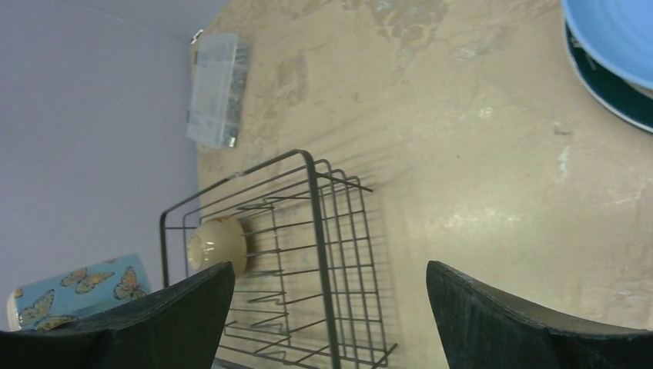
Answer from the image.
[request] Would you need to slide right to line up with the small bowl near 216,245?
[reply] no
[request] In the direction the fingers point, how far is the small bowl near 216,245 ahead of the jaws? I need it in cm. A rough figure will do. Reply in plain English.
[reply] The remaining forward travel before the fingers are even with the small bowl near 216,245 is 25 centimetres.
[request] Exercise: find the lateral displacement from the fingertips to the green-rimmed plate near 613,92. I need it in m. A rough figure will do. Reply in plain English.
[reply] The sideways correction needed to align the end effector with the green-rimmed plate near 613,92 is 0.19 metres to the right.
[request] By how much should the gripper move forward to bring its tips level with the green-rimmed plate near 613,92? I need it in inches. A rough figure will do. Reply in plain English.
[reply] Along the tool axis, the green-rimmed plate near 613,92 sits beyond the tool tip by 5 inches.
